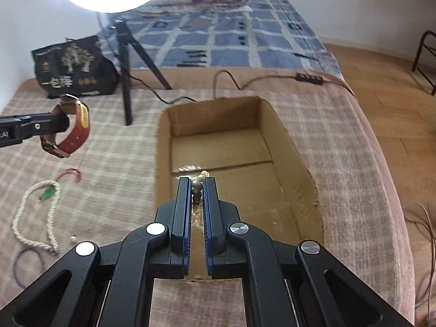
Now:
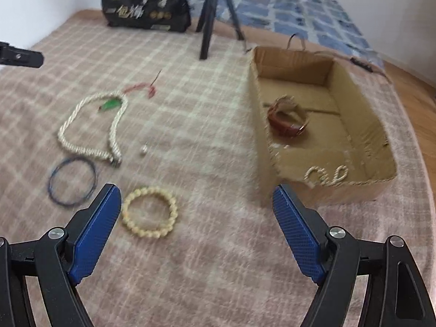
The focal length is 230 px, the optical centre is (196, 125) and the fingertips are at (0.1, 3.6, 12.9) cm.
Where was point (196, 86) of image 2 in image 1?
[118, 162]
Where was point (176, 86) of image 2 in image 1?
[100, 165]
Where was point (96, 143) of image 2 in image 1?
[40, 234]
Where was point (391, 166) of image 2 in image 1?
[321, 230]
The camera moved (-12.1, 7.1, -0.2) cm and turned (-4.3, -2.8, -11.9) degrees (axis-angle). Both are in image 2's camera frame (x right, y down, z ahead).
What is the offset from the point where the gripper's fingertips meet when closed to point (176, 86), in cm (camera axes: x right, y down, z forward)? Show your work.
Same point in image 1: (100, 165)
Lens distortion: too large to triangulate
Estimated depth ≈ 37.3 cm
Right of the camera = (x − centre x) × depth / focal length = (176 − 196) × 37.3 / 230 = -3.2 cm
Down from the camera = (y − centre y) × depth / focal length = (86 − 125) × 37.3 / 230 = -6.3 cm
From the fingertips = (right, down, depth) − fingertips = (-3.2, -6.3, 37.3) − (0.1, 3.6, 12.9) = (-3.3, -9.9, 24.4) cm
Would the fingertips close on that exact spot? no
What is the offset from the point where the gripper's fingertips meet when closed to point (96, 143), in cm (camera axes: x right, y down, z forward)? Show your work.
Same point in image 1: (40, 234)
Lens distortion: too large to triangulate
Estimated depth ≈ 28.7 cm
Right of the camera ≈ -13.5 cm
Down from the camera ≈ 2.5 cm
From the fingertips = (right, down, depth) − fingertips = (-13.5, 2.5, 28.7) − (0.1, 3.6, 12.9) = (-13.6, -1.1, 15.8) cm
Would the fingertips close on that exact spot? no
